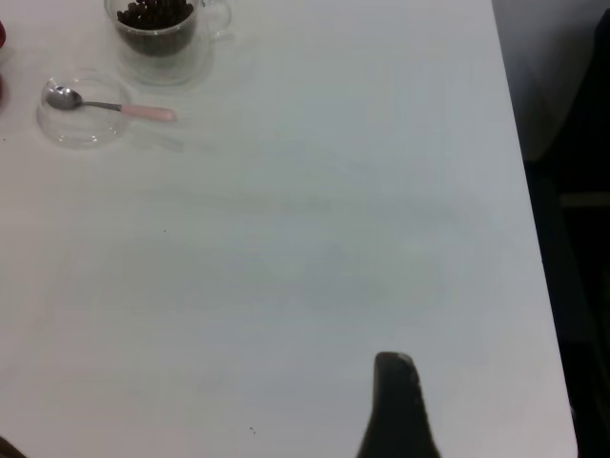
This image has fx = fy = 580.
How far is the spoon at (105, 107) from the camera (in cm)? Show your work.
Real size ~ 12.2 cm
Edges: (47, 95), (173, 122)
Size in the image = sqrt((173 - 47)**2 + (122 - 95)**2) = 129 px
Depth = focal length * real size / size in the image = 580 * 12.2 / 129 = 54.9 cm
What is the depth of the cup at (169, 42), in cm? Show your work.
Real size ~ 10.3 cm
Edges: (109, 42), (211, 42)
Size in the image = 211 - 109 = 102 px
Depth = focal length * real size / size in the image = 580 * 10.3 / 102 = 58.6 cm
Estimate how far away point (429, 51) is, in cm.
62.3
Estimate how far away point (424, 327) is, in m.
0.474
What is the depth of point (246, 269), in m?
0.490
